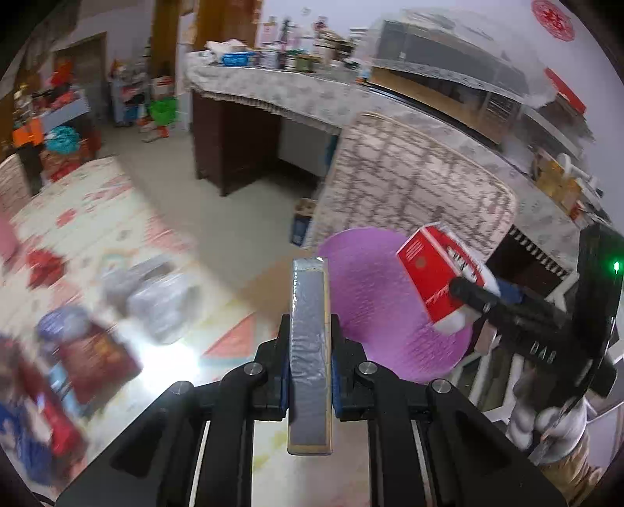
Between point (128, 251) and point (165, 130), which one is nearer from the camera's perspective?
point (128, 251)

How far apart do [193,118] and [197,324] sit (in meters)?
1.602

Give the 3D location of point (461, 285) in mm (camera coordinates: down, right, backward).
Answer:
(20, 116, -157)

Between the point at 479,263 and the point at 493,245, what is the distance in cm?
31.3

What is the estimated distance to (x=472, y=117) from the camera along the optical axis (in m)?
0.528

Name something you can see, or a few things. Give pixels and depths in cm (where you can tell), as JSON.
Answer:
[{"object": "thin flat grey-blue board", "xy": [310, 343], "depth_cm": 9.2}, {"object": "patterned mattress", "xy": [413, 187], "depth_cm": 44.3}, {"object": "patterned cloth", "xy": [98, 218]}, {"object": "long cluttered counter", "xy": [273, 86], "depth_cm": 81.8}, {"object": "carton", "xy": [437, 273], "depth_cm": 18.5}]

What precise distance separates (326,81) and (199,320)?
2.833 ft

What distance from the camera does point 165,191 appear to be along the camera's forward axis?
4.984 feet

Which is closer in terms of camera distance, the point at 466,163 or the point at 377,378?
the point at 377,378

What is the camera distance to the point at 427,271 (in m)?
0.194

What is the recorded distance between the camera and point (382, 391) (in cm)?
6.5

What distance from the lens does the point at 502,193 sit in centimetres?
35.1

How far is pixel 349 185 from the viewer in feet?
1.718

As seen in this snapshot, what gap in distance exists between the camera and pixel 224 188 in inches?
59.97

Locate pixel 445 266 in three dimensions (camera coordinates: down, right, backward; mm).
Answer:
(6, 113, -178)

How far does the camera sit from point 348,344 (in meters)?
0.093

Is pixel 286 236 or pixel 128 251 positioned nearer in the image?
pixel 128 251

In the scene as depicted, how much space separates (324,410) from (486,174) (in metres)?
0.497
